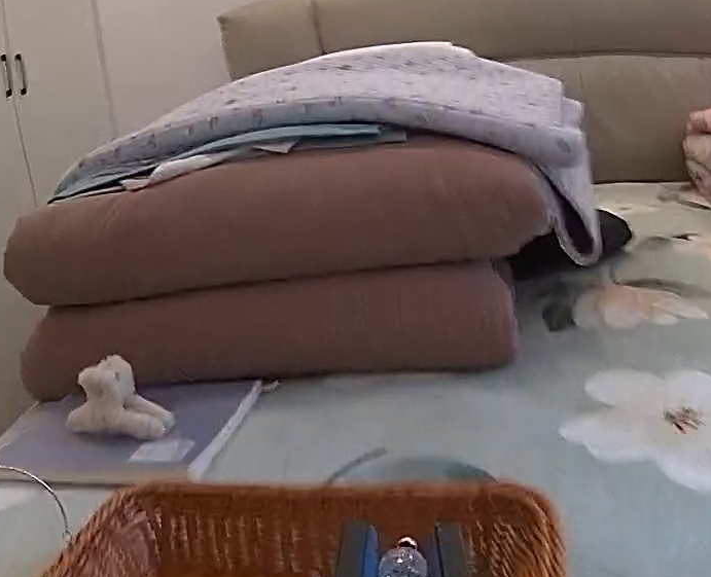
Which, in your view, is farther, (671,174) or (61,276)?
(671,174)

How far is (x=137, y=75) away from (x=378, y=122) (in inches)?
62.41

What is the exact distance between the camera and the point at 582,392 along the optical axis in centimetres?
55.8

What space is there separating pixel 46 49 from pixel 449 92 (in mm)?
1512

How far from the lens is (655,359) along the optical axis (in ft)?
1.961

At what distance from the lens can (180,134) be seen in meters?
0.761

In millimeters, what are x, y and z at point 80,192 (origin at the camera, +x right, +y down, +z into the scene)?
(-362, -135, 776)

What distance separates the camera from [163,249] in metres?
0.664

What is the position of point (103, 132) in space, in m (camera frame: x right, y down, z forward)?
(-0.846, -0.544, 1.971)

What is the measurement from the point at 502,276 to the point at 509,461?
1.013ft

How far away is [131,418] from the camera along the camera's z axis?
57.4 cm

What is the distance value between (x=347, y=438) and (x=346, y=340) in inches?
4.96

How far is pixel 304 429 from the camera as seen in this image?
0.574 m

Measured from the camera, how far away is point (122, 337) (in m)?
0.686

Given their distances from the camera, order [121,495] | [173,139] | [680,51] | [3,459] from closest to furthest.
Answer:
[121,495]
[3,459]
[173,139]
[680,51]

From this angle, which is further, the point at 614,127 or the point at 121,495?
the point at 614,127

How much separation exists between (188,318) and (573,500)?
0.443 metres

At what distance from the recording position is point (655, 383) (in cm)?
55.1

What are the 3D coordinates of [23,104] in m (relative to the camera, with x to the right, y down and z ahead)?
(-0.953, -0.556, 1.591)

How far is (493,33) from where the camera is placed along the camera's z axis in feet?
5.030

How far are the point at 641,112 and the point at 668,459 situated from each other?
1.293 metres

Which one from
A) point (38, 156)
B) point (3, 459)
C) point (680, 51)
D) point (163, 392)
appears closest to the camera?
point (3, 459)

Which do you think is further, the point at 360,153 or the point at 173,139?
the point at 173,139
